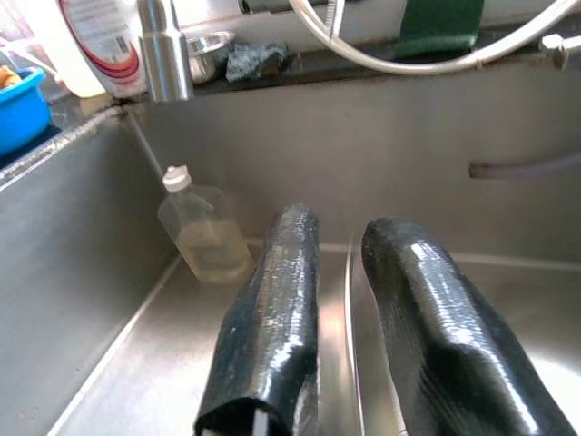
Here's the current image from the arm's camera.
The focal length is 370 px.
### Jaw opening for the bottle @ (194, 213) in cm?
Width-wise, the bottle @ (194, 213) comes in at 7.8 centimetres.

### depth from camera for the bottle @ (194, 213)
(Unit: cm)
The bottle @ (194, 213) lies at roughly 42.2 centimetres from the camera.

